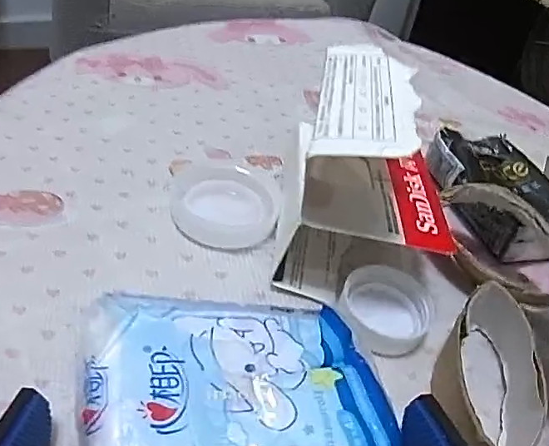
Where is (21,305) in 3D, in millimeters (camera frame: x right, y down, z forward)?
(-76, 24, 139)

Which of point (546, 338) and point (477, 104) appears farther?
point (477, 104)

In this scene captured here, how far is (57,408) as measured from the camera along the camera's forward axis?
4.62 inches

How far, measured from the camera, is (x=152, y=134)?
22.3cm

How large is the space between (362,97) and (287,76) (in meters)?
0.156

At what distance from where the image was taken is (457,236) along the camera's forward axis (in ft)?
0.690

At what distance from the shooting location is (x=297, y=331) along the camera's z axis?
13.1 cm

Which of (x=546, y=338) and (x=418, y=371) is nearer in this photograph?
(x=418, y=371)

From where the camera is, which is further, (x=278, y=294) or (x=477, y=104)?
(x=477, y=104)

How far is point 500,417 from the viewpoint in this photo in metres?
0.144

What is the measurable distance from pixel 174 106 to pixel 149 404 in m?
0.175

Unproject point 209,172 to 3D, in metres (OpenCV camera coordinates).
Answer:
(-0.027, -0.021, 0.208)

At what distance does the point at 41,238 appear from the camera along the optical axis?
0.530 ft

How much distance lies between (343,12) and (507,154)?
93.1 cm

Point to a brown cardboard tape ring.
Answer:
[494,375]

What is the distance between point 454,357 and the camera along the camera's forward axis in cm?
13.9

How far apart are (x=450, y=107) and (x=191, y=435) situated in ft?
0.942

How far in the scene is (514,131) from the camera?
32.4 cm
